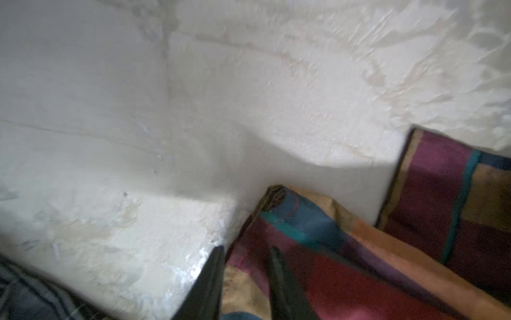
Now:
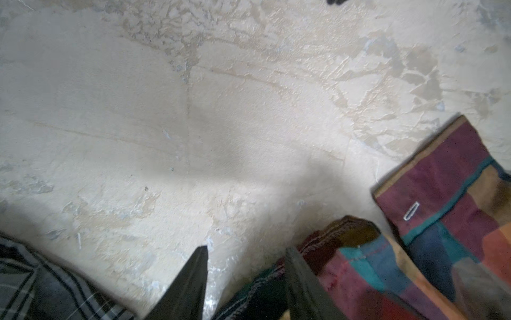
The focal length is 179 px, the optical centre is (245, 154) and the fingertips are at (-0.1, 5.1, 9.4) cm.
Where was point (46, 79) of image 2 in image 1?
out of view
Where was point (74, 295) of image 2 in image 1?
[56, 310]
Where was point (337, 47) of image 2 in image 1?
out of view
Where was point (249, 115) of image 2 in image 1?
[249, 99]
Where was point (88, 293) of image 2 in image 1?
[72, 308]
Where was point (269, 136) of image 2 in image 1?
[276, 128]
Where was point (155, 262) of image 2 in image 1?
[143, 275]
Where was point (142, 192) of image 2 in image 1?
[121, 198]
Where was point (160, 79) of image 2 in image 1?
[130, 52]
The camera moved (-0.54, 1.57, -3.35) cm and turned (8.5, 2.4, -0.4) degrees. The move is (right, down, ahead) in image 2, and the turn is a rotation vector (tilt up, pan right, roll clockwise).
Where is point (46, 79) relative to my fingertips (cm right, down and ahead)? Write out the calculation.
In image 1: out of view, so can't triangulate
Depth by eye: about 14.5 cm
Right of the camera: about -16.2 cm
Down from the camera: about -5.7 cm
From the fingertips = (right, down, depth) - fingertips = (-16.2, -5.7, 14.5) - (-0.1, 5.1, 9.4) = (-16.1, -10.8, 5.1) cm
If I closed now, would that point be between the fingertips? no
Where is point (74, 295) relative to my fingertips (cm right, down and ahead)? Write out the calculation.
In image 1: (56, 310)
Lens distortion: small
With the camera's turn undone = (56, 310) rotated by (-8.5, -2.4, 0.4) degrees = (4, 373)
Disparity in y = 373 - 295 = 78 px
Pixels from centre = 373 - 154 = 219 px
Depth = (focal length * move down - pixels from centre * move ahead) / disparity = (179 * 1.57 - 219 * (-3.35)) / 78 = (281.03 - (-733.65)) / 78 = 1014.68 / 78 = 13.0 cm
Right of the camera: about -12.4 cm
Down from the camera: about 9.6 cm
From the fingertips = (right, down, depth) - fingertips = (-12.4, 9.6, 13.0) - (-0.1, 5.1, 9.4) = (-12.3, 4.5, 3.6) cm
If I closed now, would that point be between the fingertips? no
